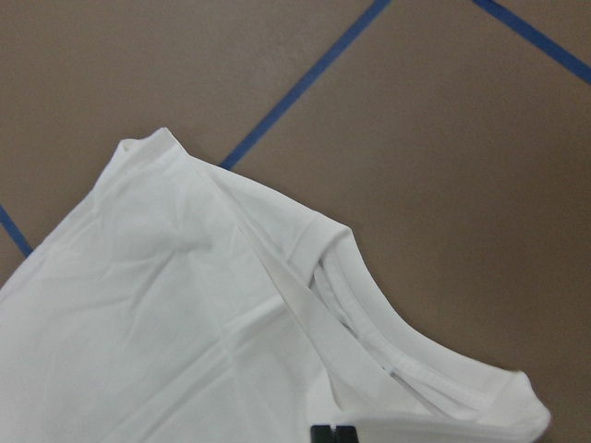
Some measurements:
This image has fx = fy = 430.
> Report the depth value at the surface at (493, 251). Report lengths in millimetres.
283
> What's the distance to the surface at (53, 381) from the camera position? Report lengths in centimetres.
33.7
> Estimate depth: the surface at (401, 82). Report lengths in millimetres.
315
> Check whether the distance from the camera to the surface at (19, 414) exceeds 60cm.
nope
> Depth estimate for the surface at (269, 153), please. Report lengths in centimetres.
32.8
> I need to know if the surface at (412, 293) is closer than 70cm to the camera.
yep
